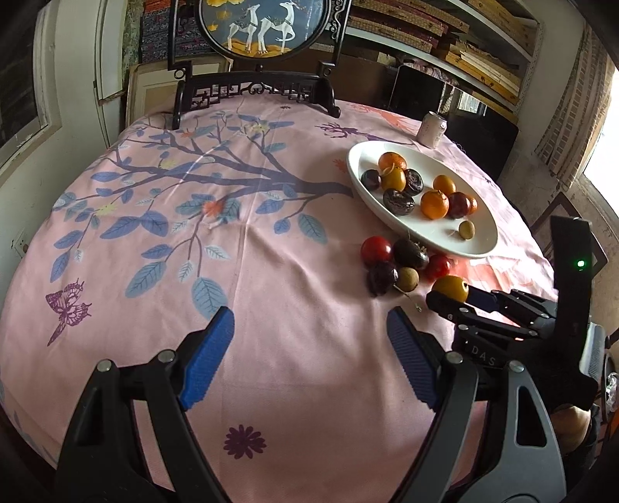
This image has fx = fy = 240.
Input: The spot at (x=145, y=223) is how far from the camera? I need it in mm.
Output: 213 mm
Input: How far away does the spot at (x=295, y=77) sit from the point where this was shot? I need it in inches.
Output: 18.4 in
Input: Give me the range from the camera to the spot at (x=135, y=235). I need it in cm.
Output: 20.0 cm
